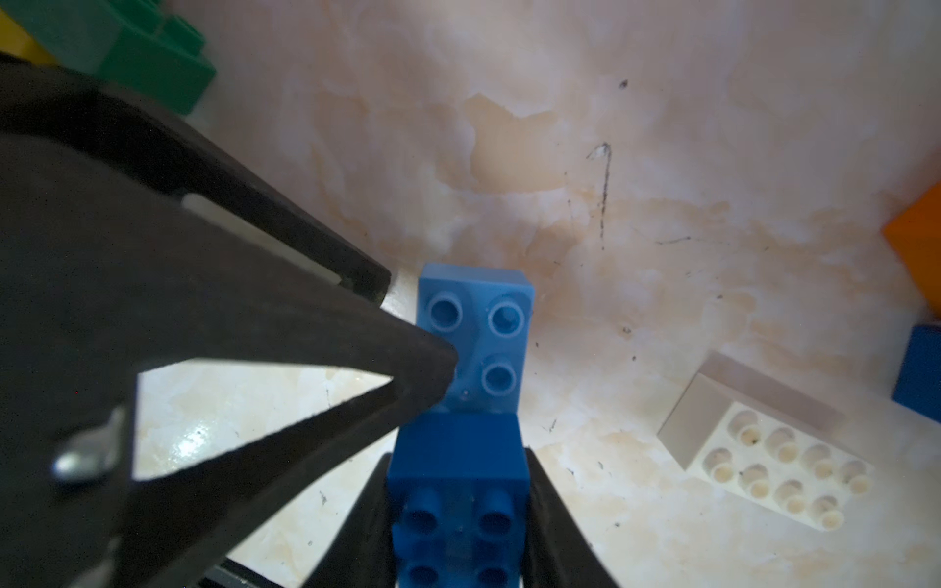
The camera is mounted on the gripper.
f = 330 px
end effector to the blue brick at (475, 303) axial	0.014 m
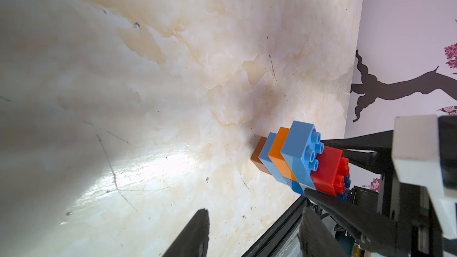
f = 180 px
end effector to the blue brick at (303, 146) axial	0.057 m
